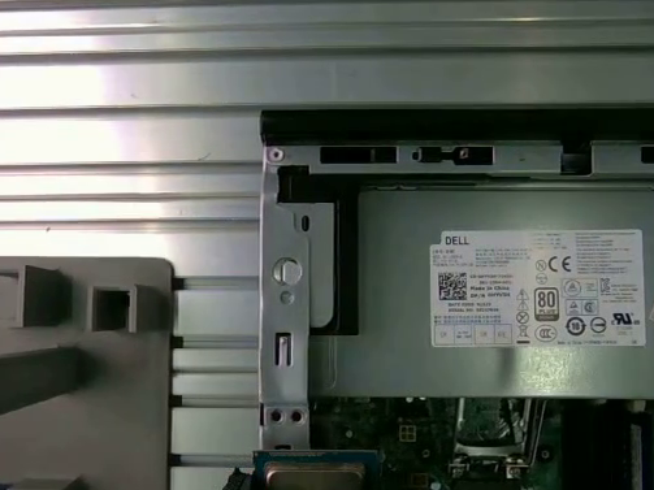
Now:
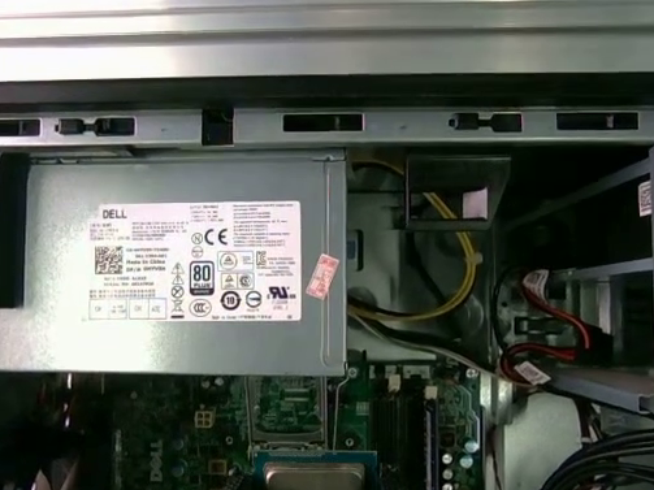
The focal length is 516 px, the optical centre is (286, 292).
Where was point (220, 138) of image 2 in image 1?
[578, 169]
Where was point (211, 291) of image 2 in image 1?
[556, 317]
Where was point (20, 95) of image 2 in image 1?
[384, 123]
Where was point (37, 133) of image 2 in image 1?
[393, 160]
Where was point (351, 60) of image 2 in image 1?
[532, 76]
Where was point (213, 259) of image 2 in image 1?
[557, 286]
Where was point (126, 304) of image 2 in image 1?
[472, 330]
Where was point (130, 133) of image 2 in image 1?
[488, 162]
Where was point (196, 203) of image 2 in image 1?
[539, 230]
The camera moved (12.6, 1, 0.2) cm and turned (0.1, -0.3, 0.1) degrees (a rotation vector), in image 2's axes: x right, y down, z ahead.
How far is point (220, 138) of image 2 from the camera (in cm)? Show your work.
Match in image 1: (578, 169)
Lens distortion: small
Without the rotation = (578, 169) rotated by (-0.1, 0.3, -0.1) degrees = (581, 169)
Disparity in x = 581 - 220 = 361 px
Pixels from centre = 581 - 286 = 295 px
Depth = (focal length · move right - pixels from centre · move ahead) / disparity = (516 · 12.6 - 295 · 0.2) / 361 = (6501.6 - 59) / 361 = 6442.6 / 361 = 17.8 cm
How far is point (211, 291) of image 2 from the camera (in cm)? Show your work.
Match in image 1: (556, 317)
Lens distortion: small
Without the rotation = (556, 317) rotated by (-0.1, 0.3, -0.1) degrees = (560, 317)
Disparity in x = 560 - 211 = 349 px
Pixels from centre = 560 - 286 = 274 px
Depth = (focal length · move right - pixels from centre · move ahead) / disparity = (516 · 12.6 - 274 · 0.2) / 349 = (6501.6 - 54.8) / 349 = 6446.8 / 349 = 18.5 cm
